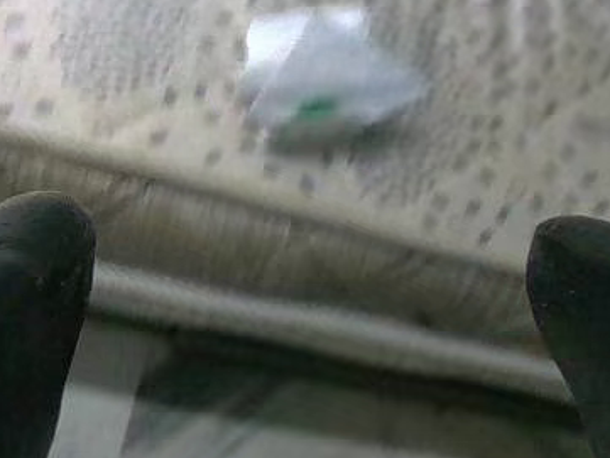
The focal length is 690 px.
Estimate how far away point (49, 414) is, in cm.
8.5
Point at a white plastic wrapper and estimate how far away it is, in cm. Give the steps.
Position in the image: (318, 81)
Opposite edges: (240, 87), (397, 62)
Span in the image = √((397 - 240)² + (87 - 62)²) = 159 px
Actual span ≈ 7.8 cm
Distance = focal length × actual span / span in the image = 690 × 7.8 / 159 = 33.8 cm
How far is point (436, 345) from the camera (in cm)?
38.0
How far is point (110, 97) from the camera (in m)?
0.330
